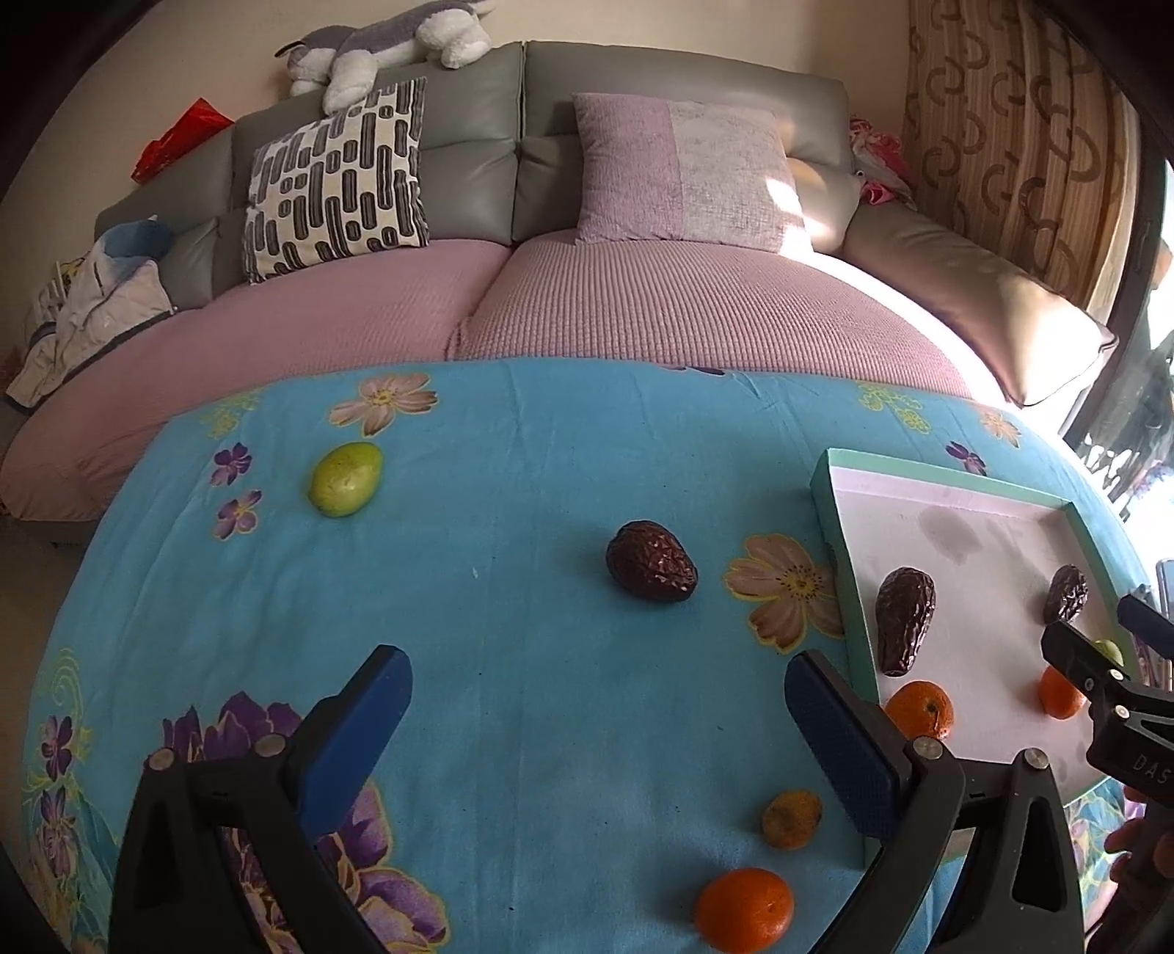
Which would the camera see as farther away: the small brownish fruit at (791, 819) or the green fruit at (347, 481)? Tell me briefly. That's the green fruit.
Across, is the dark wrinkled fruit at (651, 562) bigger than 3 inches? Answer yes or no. no
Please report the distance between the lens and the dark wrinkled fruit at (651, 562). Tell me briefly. Roughly 7.9 inches from the viewpoint.
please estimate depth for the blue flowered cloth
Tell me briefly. The blue flowered cloth sits about 7.5 inches away.
